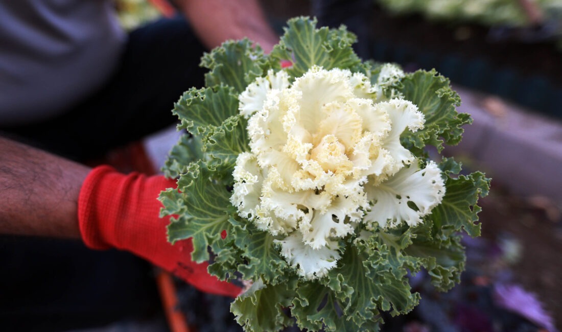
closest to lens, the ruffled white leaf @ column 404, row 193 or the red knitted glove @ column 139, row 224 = ruffled white leaf
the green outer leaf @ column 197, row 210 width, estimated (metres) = 0.080
